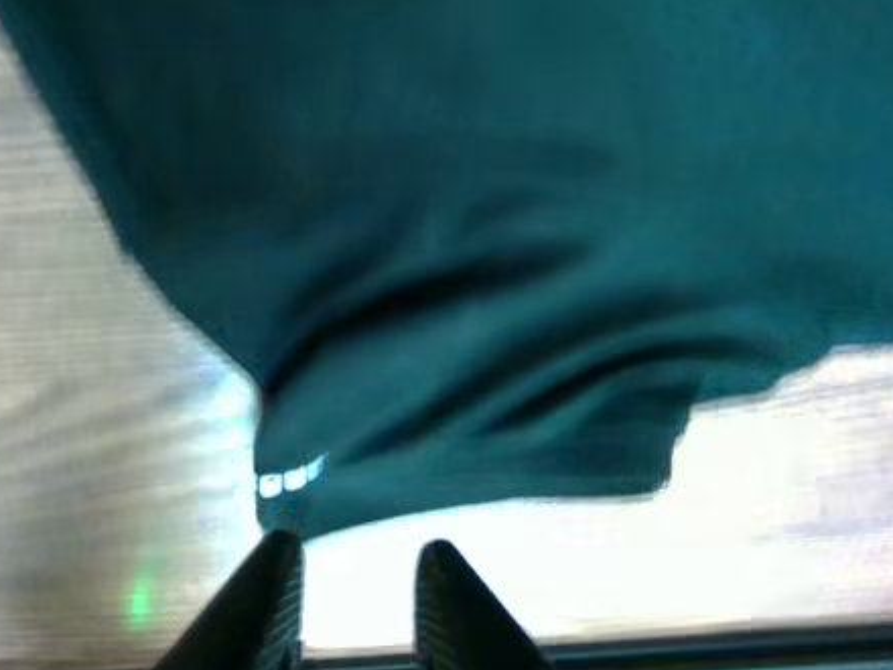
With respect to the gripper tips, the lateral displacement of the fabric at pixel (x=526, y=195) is 0.04 meters to the right.
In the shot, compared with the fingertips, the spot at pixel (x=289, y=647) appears lower.
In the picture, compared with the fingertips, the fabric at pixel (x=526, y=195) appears higher.
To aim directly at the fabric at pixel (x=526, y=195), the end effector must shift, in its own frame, up.
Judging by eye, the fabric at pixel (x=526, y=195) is 0.16 meters from the camera.
